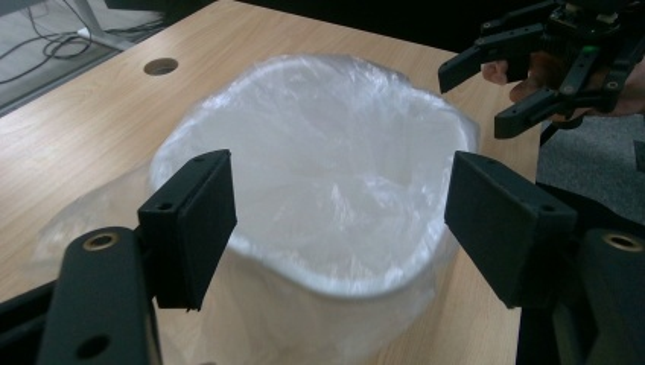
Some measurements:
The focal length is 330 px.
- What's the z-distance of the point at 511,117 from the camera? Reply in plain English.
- I'd estimate 0.212 metres.
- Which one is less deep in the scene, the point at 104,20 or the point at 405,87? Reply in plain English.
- It looks like the point at 405,87 is nearer.
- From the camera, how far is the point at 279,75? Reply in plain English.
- The point at 279,75 sits about 0.186 metres away.
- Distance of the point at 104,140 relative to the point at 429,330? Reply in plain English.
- ~0.394 metres
